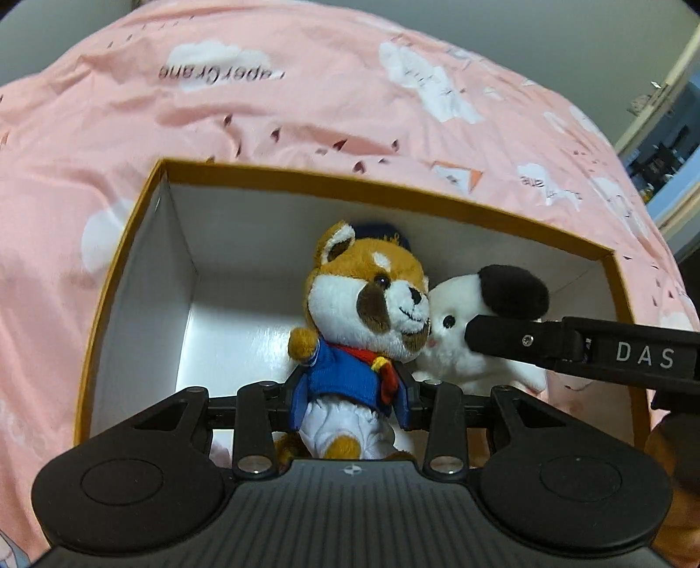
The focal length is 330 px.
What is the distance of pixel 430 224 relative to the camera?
0.173 m

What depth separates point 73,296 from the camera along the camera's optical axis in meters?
0.135

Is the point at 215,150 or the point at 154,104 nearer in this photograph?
the point at 215,150

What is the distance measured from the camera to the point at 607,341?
0.281 feet

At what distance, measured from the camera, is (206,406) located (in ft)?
0.282

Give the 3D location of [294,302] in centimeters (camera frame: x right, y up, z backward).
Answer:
(-4.1, -0.7, -23.2)

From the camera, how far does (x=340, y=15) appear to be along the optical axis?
58.2cm

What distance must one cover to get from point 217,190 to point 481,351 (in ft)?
0.500

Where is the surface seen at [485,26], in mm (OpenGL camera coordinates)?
(591, 1179, -993)

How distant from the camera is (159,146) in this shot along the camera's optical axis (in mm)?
206

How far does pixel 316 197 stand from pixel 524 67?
1610mm

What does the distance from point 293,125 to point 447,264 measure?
0.198 metres

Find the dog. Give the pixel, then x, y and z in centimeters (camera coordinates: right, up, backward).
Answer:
(459, 302), at (5.8, -0.5, -17.0)

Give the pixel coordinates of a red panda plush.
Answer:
(362, 315)

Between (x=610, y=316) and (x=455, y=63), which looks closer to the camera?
(x=610, y=316)

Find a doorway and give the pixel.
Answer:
(665, 144)

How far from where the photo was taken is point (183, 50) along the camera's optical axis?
30.6 centimetres

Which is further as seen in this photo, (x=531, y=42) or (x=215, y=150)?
(x=531, y=42)

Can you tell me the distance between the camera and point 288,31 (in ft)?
1.216

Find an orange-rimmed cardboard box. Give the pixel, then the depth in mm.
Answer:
(372, 192), 152 mm

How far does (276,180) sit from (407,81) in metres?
0.460
